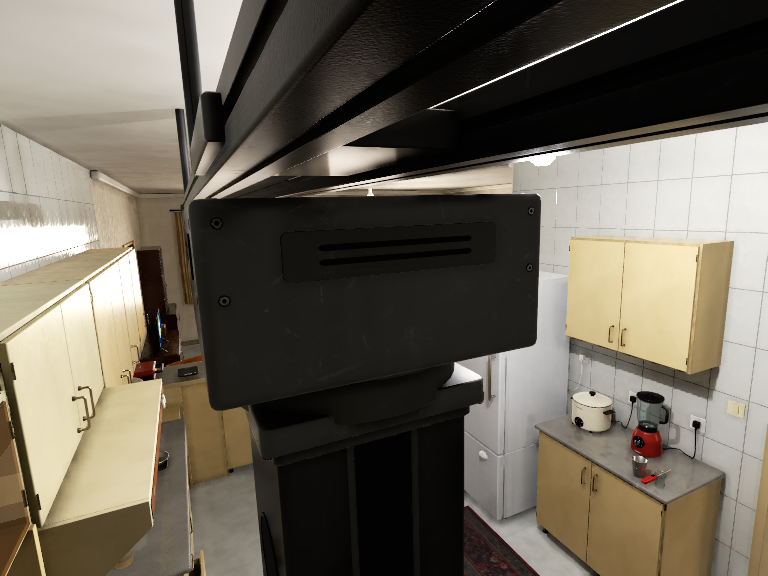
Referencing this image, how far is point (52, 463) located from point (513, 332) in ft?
3.975

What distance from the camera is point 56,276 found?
1.742 m

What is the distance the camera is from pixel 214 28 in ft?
3.154

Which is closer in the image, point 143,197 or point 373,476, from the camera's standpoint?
point 373,476

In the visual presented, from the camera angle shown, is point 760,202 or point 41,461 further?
point 760,202

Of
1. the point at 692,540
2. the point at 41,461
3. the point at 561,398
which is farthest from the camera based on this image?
the point at 561,398

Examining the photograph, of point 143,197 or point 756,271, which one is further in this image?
point 143,197

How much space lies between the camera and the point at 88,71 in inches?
47.82

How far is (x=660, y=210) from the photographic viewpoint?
104.39 inches

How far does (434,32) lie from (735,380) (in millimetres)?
3054

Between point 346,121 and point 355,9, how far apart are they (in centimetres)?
7.7

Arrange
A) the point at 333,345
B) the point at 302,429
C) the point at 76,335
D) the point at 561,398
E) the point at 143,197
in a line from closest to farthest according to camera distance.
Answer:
the point at 333,345, the point at 302,429, the point at 76,335, the point at 561,398, the point at 143,197

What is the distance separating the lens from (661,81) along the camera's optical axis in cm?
15.8

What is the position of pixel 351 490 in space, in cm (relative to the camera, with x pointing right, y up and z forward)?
(-2.3, -14.4, 30.7)

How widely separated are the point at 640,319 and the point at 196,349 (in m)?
7.326

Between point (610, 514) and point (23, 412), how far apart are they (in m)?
2.918

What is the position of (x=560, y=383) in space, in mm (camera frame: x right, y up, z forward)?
(1368, -740, 3357)

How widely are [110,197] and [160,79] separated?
402.6 cm

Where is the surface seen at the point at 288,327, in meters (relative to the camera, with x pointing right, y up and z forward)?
(-0.052, -0.021, 0.234)

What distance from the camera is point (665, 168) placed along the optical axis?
2599mm

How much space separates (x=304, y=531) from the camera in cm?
29.7

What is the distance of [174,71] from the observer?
1238 millimetres

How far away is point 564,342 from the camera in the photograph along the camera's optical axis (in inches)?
130.25
